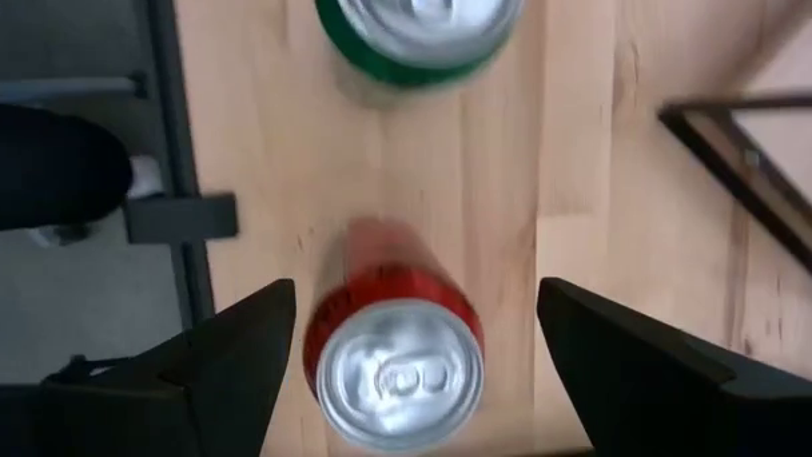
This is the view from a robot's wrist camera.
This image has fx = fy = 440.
Compute the distance along the gripper's forward axis from the finger tips to the green can at <418, 28>. No need to be exact.
Roughly 3 cm ahead of the tips.
How big is the gap between the gripper tips and the red can at <391, 357>? No need to be exact.
3 cm from the fingertips.
sideways and vertical correction to aim the gripper at the green can at <418, 28>? No need to be exact.
The offset is 0 cm to the left and 6 cm up.
